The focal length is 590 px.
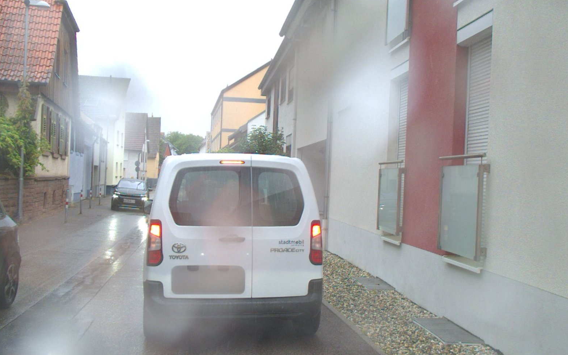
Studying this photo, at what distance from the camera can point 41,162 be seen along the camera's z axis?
1784cm

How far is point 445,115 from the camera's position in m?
7.28

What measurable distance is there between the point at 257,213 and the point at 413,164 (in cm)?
357

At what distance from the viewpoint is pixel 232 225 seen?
17.9 ft

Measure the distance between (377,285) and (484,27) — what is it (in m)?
4.15

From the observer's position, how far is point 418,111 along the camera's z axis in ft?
27.1

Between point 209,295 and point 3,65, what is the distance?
644 inches

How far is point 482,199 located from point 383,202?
10.2ft

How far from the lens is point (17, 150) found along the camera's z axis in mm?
16943

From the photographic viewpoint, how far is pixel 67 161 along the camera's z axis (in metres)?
26.4

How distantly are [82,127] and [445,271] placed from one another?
1239 inches

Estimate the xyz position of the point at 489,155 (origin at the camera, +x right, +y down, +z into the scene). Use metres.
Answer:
(2.08, -0.21, 5.98)

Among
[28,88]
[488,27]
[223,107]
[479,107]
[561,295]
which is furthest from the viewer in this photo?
[223,107]

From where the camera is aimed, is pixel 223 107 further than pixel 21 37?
Yes

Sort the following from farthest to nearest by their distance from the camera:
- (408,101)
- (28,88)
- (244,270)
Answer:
(28,88) > (408,101) > (244,270)

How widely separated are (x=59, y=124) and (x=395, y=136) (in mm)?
17886

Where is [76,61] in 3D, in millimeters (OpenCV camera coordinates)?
(-9265, -4907, 25936)

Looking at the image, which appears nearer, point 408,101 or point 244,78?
point 408,101

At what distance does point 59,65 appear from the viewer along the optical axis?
22.5 meters

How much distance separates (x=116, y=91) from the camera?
5638 centimetres

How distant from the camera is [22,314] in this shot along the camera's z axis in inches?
263

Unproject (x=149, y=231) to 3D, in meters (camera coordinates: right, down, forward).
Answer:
(-1.24, 0.48, 5.37)

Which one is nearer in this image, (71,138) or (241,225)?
(241,225)
